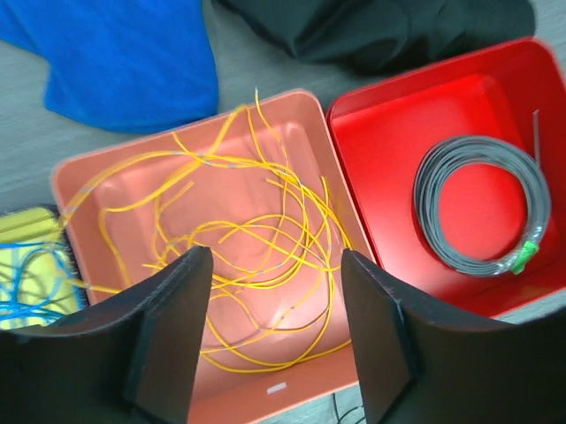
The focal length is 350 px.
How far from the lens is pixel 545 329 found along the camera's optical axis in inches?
1.54

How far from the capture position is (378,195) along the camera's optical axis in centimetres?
29.5

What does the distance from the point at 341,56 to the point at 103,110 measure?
0.18 meters

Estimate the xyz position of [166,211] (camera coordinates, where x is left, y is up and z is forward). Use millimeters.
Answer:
(94, 2, 280)

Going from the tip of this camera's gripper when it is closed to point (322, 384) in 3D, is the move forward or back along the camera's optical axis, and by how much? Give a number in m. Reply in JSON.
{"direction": "forward", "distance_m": 0.083}

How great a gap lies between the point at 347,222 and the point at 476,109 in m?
0.17

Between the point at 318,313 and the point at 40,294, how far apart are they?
0.22 m

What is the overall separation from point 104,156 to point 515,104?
333 mm

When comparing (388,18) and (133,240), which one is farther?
(133,240)

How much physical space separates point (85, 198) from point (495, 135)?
13.57 inches

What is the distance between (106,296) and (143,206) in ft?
0.25

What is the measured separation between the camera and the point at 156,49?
264mm

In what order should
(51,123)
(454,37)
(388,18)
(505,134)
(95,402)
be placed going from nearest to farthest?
(95,402) → (388,18) → (454,37) → (51,123) → (505,134)

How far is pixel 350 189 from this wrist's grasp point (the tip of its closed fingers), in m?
0.11

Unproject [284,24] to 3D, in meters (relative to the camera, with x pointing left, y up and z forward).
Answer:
(0.000, 0.126, 0.229)

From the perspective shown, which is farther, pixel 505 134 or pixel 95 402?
pixel 505 134

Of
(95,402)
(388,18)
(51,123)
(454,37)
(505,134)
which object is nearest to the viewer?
(95,402)

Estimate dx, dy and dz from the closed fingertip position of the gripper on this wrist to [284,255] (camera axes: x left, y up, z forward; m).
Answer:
(-0.004, -0.016, 0.136)

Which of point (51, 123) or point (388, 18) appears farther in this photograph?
point (51, 123)

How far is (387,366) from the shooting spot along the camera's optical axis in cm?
8.5

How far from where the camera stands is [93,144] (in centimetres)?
28.0

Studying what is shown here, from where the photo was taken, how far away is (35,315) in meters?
0.26

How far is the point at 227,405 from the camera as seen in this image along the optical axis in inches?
9.67

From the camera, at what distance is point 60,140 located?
0.28 metres

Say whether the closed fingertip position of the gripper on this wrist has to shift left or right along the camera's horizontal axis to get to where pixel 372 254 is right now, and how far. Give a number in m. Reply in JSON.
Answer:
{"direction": "right", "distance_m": 0.063}

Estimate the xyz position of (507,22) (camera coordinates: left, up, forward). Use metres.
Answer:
(-0.177, 0.152, 0.272)

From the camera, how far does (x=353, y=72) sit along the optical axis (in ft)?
0.99
